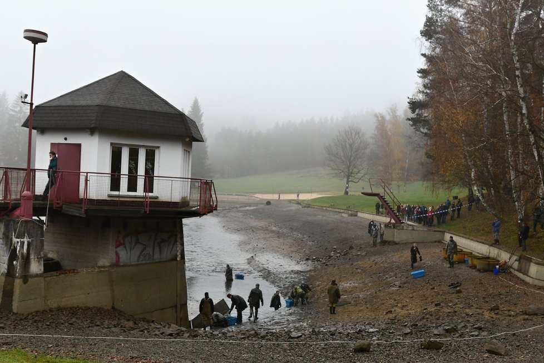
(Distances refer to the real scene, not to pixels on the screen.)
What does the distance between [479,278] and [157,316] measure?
14.2 meters

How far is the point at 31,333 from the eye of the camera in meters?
13.0

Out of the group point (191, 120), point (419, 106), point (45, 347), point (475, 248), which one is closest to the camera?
point (45, 347)

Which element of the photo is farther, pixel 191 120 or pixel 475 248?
pixel 475 248

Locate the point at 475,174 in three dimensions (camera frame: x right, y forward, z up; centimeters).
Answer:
(1347, 3141, 46)

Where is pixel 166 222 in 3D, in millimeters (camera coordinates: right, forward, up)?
(-4459, 20000, -1720)

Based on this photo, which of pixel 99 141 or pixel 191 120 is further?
pixel 191 120

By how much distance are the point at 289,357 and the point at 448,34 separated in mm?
27501

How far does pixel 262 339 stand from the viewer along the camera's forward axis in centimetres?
1480

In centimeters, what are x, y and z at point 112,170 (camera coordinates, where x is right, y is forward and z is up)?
(-614, 1825, 42)

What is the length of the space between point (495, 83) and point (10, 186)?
2629 cm

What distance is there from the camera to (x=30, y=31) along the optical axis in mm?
14742

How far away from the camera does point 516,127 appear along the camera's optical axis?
28047mm

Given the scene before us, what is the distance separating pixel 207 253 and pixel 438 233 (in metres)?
19.6

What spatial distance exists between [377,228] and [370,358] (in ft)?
78.9

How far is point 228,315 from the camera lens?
2164 centimetres

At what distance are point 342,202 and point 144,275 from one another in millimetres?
57317

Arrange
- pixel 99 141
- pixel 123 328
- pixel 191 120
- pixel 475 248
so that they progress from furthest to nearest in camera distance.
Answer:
1. pixel 475 248
2. pixel 191 120
3. pixel 99 141
4. pixel 123 328

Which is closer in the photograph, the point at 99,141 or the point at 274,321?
the point at 99,141

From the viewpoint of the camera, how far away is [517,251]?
23.3 m

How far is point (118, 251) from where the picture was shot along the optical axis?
1828 cm

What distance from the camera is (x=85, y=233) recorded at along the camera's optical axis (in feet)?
62.9

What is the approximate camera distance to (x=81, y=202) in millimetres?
17500
